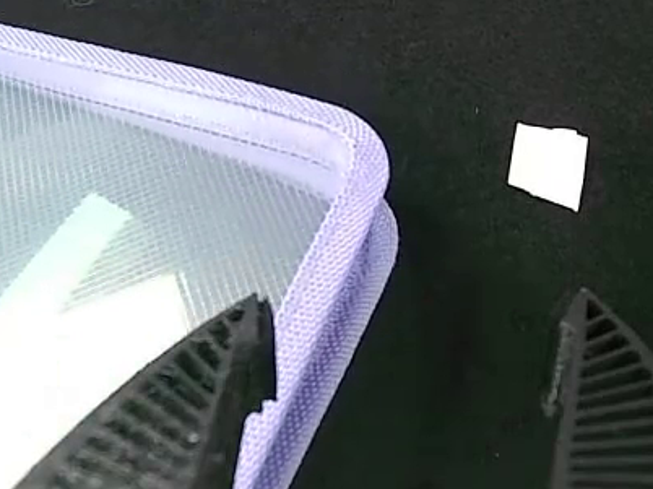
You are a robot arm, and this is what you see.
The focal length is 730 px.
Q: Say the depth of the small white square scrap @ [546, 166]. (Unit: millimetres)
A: Close to 207 mm.
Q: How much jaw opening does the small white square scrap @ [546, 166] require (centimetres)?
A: About 2.0 cm.
